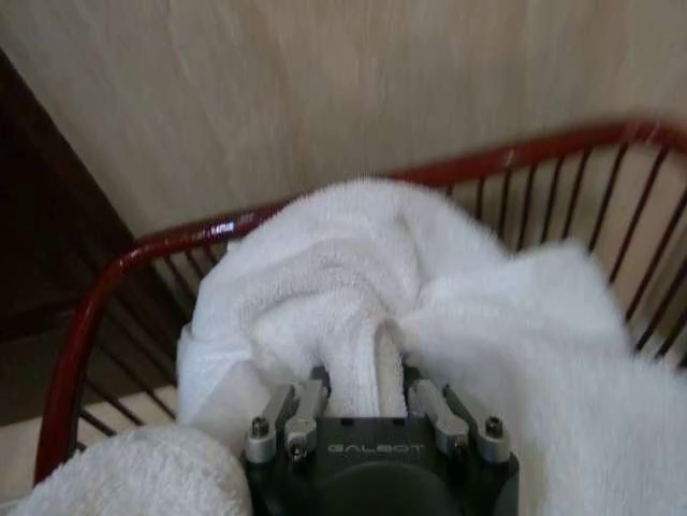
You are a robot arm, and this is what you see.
Find the depth of the spot at [480, 61].
Answer: 22.9 cm
How far away from the viewer does the spot at [454, 141] sit?
Answer: 25.9 cm
From the camera, how far is the spot at [605, 74]?
Answer: 23.5 cm
Distance, the spot at [480, 61] to the spot at [623, 28]?
Answer: 8.9 cm
i need the depth for the spot at [206, 210]
Answer: 27.9 cm
I want to know how far the spot at [620, 90] is from the camera.
Answer: 24.2 cm
Estimate, in the real 3D scene, the distance from the spot at [620, 90] to the spot at [454, 141].
Answer: 11.5 cm
Report the depth value at the spot at [623, 28].
Answer: 22.0 cm
